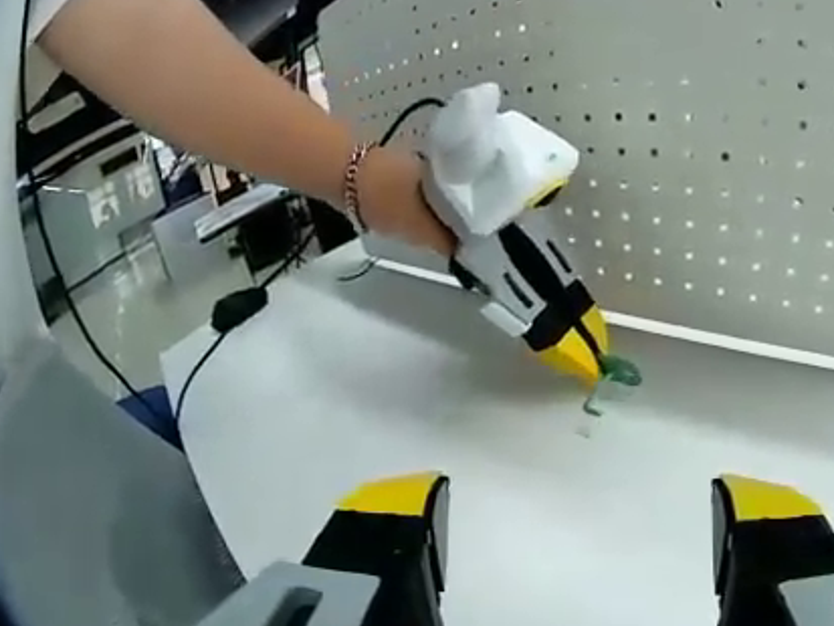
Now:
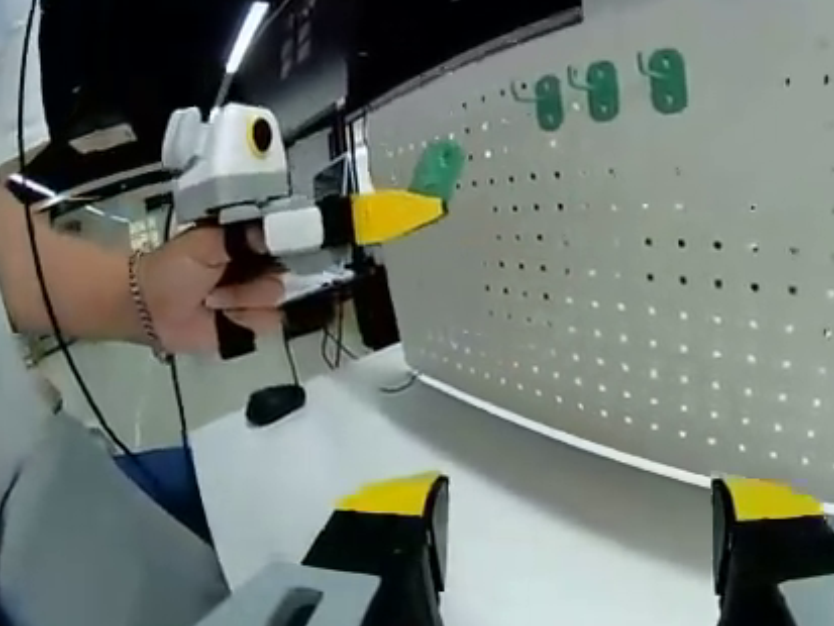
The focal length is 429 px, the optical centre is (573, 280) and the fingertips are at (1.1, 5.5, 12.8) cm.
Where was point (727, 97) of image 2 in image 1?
out of view
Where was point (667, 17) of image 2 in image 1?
out of view
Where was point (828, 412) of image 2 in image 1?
[769, 277]
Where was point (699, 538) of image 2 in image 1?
[671, 386]
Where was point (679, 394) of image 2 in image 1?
[623, 263]
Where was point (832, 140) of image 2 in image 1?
[759, 16]
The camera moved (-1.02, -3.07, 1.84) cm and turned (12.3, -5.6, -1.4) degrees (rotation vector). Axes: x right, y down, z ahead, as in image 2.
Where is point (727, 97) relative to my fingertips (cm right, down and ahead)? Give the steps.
Match in image 1: out of view, so can't triangulate
Depth ≈ 23.7 cm
Right of the camera ≈ 9.6 cm
Down from the camera ≈ -11.4 cm
From the fingertips = (right, down, depth) - fingertips = (9.6, -11.4, 23.7) - (1.1, 5.5, 12.8) = (8.5, -16.9, 10.9) cm
Between the fingers? no
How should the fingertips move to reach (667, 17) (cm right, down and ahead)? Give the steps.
Match in image 1: out of view, so can't triangulate
Depth ≈ 24.1 cm
Right of the camera ≈ 6.3 cm
Down from the camera ≈ -17.5 cm
From the fingertips = (right, down, depth) - fingertips = (6.3, -17.5, 24.1) - (1.1, 5.5, 12.8) = (5.2, -23.0, 11.3) cm
Between the fingers? no
